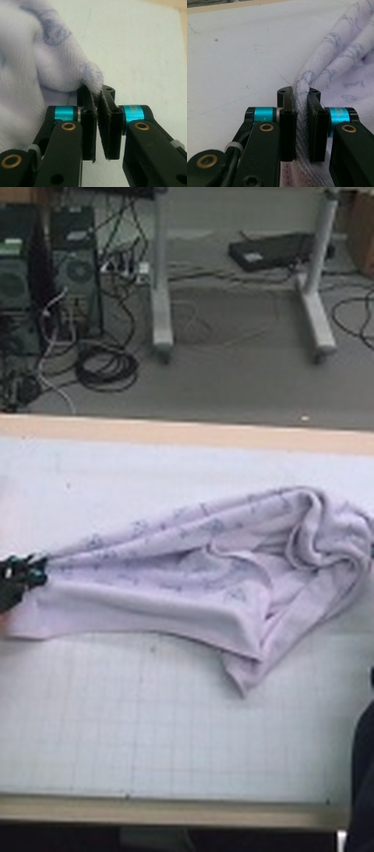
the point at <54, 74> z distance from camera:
13.3 cm
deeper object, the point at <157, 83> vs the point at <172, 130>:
The point at <157, 83>
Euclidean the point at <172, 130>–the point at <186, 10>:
20.1 cm
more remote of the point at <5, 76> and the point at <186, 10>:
The point at <186, 10>
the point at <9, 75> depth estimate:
11.8 cm
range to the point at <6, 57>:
12.3 cm
